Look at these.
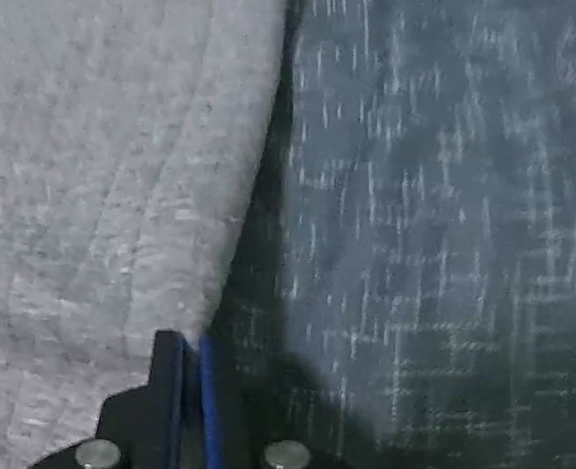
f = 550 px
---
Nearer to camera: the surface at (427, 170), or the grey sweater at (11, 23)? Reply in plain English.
The surface at (427, 170) is closer to the camera.
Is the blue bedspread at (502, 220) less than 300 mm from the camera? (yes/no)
yes
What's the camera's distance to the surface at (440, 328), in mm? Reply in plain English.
Roughly 150 mm from the viewpoint.
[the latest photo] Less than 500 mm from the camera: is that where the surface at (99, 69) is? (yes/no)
yes
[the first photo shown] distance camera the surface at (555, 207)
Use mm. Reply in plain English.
Maybe 155 mm.
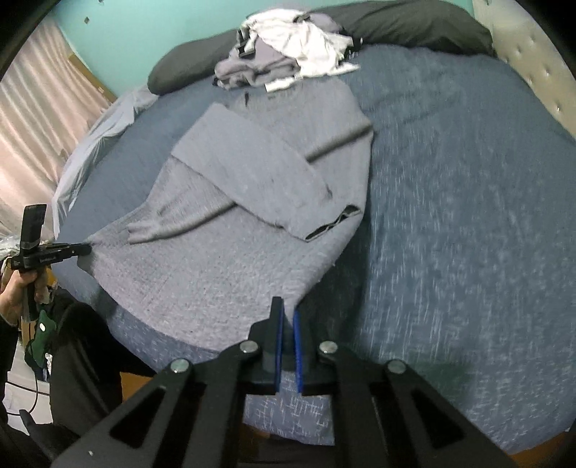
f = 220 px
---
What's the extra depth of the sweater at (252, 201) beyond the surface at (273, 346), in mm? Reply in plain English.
The gap is 237 mm.
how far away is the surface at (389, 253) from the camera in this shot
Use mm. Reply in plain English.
It's about 240 mm away.
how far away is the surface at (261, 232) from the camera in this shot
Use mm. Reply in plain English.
Close to 306 mm.
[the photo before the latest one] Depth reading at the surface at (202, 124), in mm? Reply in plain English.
About 174 mm.
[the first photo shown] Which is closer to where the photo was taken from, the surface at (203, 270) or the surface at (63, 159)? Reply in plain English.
Closer: the surface at (203, 270)
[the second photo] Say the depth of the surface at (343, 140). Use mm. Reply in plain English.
Approximately 330 mm.
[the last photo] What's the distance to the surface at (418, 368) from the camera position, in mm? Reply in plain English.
Close to 167 mm.
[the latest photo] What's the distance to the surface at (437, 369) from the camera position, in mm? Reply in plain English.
Approximately 158 mm.
